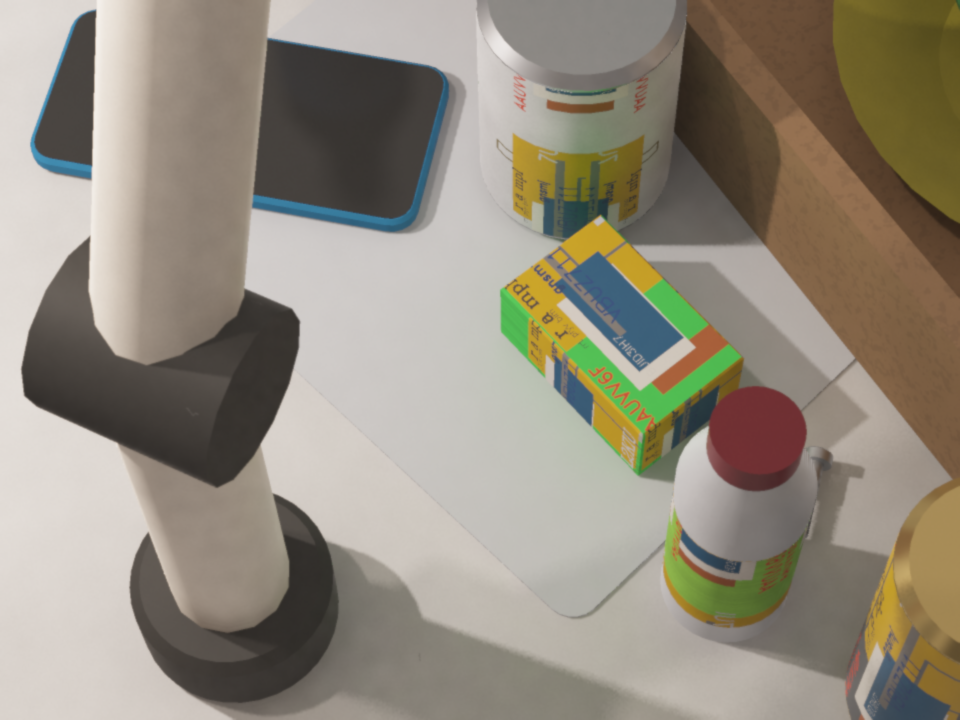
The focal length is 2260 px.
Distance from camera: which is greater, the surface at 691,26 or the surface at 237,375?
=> surface at 691,26
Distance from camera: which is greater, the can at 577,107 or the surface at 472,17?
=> surface at 472,17
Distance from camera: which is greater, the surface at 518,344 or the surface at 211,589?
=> surface at 518,344
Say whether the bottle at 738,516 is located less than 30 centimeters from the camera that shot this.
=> No.
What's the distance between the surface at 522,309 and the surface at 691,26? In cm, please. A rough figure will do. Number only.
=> 12
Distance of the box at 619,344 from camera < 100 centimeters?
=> Yes.
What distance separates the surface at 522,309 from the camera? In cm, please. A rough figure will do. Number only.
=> 82
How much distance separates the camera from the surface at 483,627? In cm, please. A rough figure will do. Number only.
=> 80
